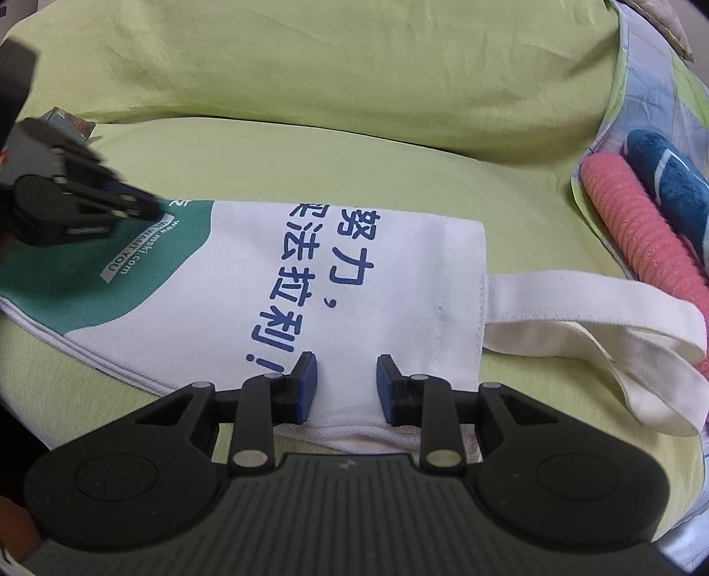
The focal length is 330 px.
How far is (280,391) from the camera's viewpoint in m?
0.096

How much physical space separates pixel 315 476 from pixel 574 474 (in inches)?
1.95

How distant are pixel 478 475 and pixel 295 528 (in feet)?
0.109

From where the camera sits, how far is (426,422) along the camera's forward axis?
7.0 cm

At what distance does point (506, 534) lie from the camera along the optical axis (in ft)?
0.112

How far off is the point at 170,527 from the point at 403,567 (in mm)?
35

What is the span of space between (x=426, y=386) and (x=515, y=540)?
58 mm

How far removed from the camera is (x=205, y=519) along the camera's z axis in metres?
0.038

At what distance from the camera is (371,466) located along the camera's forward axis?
5.5 cm

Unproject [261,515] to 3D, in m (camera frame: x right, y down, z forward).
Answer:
(-0.012, 0.035, 0.041)

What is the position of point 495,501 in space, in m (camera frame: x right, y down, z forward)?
(0.026, 0.034, 0.040)

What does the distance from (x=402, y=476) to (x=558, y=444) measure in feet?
0.114

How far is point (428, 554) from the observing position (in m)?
0.034

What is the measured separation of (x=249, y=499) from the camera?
45 mm

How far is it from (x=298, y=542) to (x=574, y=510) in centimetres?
4.5

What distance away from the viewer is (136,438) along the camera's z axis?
0.178 feet

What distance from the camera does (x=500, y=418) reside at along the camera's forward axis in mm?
66

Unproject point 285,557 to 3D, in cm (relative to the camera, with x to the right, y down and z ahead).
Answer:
(-0.7, 3.7, 3.4)
